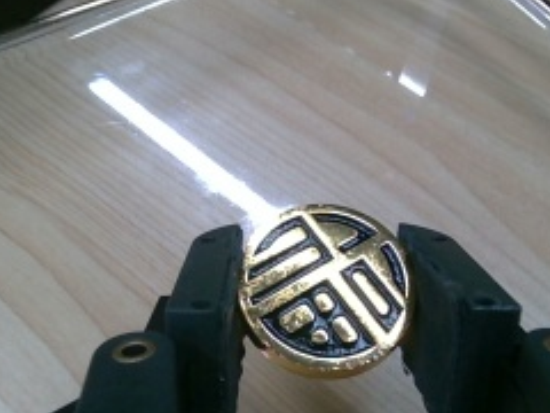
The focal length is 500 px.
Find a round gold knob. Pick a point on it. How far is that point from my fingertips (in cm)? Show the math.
Where the fingertips would meet: at (315, 267), depth ~ 11.2 cm
Round gold knob: at (326, 304), depth ~ 8.9 cm
Ahead = object depth - fingertip depth = 8.9 - 11.2 = -2.3 cm
Right of the fingertips ~ 0.0 cm
Down from the fingertips ~ 0.5 cm
Straight-line distance = sqrt(ahead**2 + right**2 + down**2) = sqrt((-2.3)**2 + 0.0**2 + 0.5**2) = 2.4 cm
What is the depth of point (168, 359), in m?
0.07
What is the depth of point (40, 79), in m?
0.18
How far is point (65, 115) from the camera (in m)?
0.17
